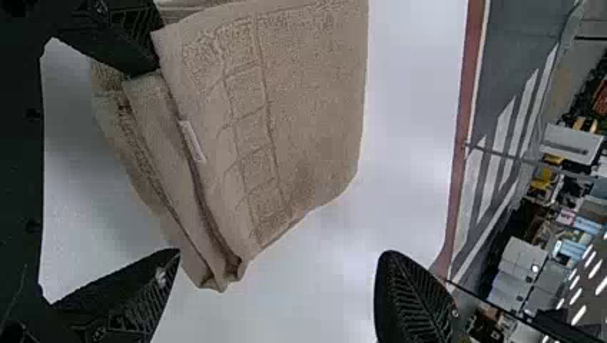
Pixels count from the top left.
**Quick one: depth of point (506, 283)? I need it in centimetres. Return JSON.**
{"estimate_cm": 746.7}

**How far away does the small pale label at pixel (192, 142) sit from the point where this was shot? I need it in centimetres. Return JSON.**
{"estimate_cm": 17.4}

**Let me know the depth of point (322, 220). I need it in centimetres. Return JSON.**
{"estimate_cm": 37.7}

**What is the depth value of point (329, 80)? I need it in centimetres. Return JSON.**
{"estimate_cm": 24.4}

